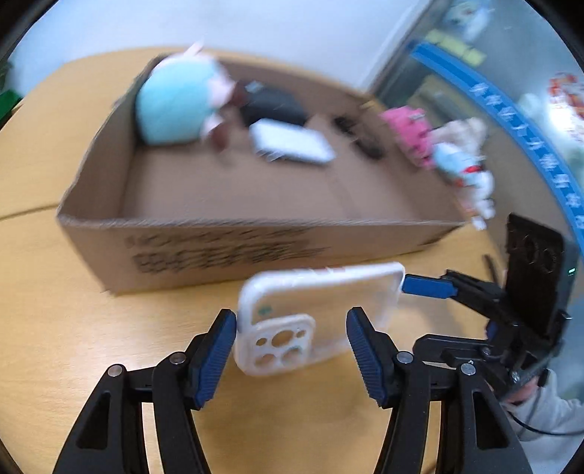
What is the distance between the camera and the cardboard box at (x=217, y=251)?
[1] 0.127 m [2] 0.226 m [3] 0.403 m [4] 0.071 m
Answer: 1
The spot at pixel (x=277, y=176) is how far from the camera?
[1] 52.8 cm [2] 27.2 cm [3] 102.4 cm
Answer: 2
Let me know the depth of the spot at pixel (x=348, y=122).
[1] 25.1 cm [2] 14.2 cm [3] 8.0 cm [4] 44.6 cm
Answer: 4
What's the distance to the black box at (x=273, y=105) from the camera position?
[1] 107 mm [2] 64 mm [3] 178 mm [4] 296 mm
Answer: 4
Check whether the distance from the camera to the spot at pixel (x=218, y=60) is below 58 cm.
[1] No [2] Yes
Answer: 2
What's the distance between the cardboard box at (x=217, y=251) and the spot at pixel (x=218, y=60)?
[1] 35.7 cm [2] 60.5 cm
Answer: 1
